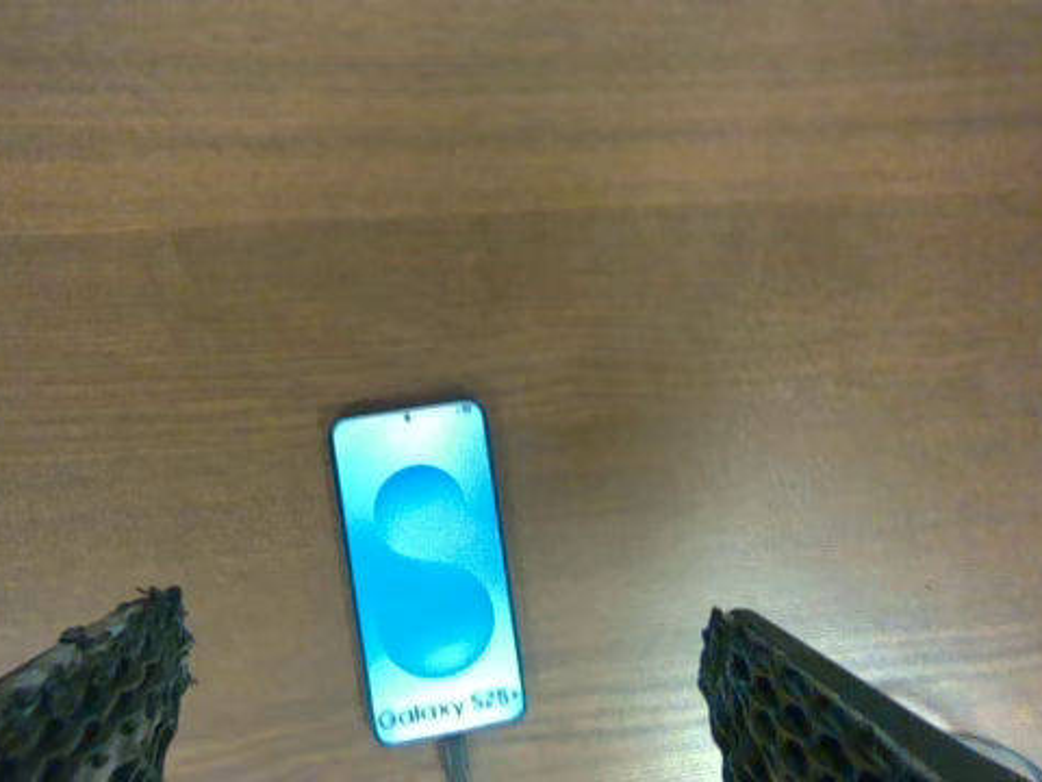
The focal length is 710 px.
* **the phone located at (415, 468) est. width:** 7.5 centimetres.
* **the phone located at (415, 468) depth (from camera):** 33.4 centimetres.
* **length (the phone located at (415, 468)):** 15.5 centimetres.
